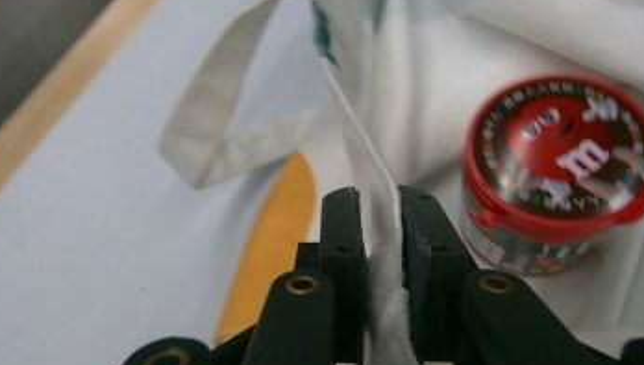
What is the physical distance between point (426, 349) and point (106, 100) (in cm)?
34.3

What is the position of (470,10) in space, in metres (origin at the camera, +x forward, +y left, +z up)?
(0.212, -0.079, 0.091)

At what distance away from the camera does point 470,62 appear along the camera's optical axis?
21.4 cm

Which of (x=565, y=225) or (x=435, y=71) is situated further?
(x=435, y=71)

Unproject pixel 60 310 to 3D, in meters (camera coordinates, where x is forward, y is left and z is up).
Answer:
(0.260, 0.169, -0.083)

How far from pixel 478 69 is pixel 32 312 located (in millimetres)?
314

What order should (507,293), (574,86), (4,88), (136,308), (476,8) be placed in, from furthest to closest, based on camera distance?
(4,88), (136,308), (476,8), (574,86), (507,293)

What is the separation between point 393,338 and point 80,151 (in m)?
0.320

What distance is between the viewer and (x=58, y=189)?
1.016 feet

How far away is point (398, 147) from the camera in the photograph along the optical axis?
207 mm

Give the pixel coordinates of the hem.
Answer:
(378, 175)

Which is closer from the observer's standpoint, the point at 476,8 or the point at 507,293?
the point at 507,293

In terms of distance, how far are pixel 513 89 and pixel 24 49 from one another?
1.913 m

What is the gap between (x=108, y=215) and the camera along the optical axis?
284 mm

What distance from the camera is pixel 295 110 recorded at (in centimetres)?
27.9

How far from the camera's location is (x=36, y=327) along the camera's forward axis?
25.9 centimetres

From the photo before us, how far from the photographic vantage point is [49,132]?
0.342 meters

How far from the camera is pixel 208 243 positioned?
0.251 metres

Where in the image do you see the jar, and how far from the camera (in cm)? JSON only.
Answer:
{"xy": [557, 165], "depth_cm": 13.7}
